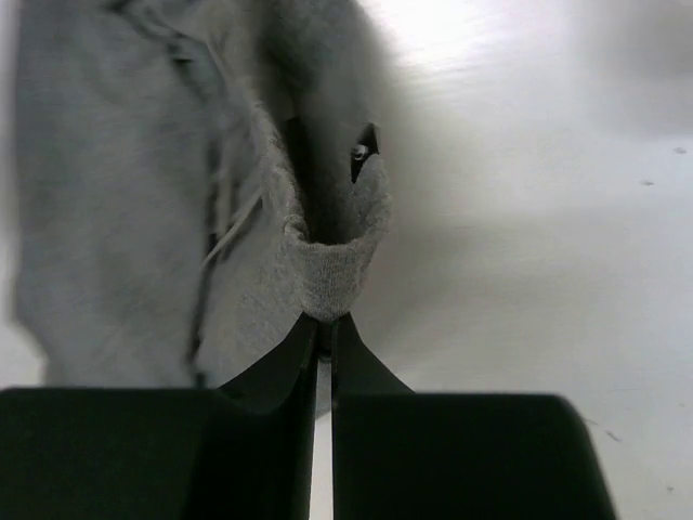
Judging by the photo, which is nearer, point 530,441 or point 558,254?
point 530,441

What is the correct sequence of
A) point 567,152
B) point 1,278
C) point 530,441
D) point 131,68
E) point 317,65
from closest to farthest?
point 530,441
point 317,65
point 567,152
point 131,68
point 1,278

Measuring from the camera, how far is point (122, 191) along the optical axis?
28.9 cm

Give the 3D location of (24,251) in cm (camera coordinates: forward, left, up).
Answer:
(33.1, 25.5, 1.2)

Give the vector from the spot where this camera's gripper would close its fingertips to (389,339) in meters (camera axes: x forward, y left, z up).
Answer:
(0.147, -0.036, -0.034)

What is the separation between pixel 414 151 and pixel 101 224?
224mm

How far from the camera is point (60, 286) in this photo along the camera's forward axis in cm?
32.7

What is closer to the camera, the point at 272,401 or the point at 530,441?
the point at 530,441

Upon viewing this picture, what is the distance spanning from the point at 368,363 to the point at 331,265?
0.039 m

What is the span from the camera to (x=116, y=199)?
0.292 m

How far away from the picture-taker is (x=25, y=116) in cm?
29.6

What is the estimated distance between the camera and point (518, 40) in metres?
0.227

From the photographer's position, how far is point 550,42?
0.736ft

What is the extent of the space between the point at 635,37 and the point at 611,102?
0.032 metres

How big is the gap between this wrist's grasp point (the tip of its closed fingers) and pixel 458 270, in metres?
0.145

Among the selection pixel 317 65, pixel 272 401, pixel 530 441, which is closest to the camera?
pixel 530 441

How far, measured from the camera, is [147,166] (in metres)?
0.278

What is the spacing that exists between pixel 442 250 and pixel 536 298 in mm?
66

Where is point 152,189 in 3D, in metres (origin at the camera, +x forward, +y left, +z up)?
(0.280, 0.129, 0.052)

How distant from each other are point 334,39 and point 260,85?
4.4 cm

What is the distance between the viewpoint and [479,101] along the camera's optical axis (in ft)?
0.787

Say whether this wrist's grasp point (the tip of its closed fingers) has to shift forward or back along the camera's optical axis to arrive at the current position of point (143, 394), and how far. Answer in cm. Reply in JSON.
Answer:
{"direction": "back", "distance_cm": 11.6}

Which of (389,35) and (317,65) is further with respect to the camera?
(389,35)

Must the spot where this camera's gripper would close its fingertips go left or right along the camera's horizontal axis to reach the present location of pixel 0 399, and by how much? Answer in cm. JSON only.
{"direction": "left", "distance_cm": 2.2}

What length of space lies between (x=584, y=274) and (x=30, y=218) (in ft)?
1.293

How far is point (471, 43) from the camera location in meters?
0.232

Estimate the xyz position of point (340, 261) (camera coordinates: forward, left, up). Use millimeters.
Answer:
(124, 2, 1)
